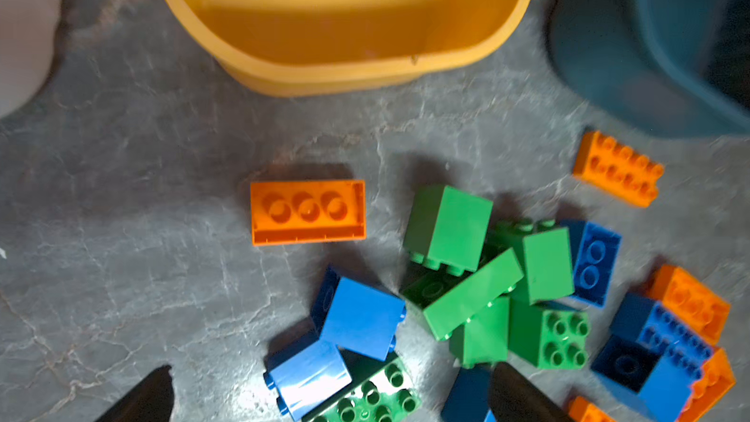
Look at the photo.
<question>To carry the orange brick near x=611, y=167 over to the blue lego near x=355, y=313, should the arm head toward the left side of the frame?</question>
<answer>yes</answer>
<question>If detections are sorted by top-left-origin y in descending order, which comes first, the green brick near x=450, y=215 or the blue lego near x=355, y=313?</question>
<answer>the blue lego</answer>
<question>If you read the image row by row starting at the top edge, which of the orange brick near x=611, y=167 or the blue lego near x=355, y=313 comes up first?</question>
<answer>the orange brick</answer>
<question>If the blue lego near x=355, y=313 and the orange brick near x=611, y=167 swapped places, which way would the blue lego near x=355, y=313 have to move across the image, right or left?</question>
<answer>right</answer>
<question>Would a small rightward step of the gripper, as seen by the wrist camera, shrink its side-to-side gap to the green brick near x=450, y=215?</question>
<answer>yes</answer>
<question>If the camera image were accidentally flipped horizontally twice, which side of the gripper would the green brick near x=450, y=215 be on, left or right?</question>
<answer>right</answer>
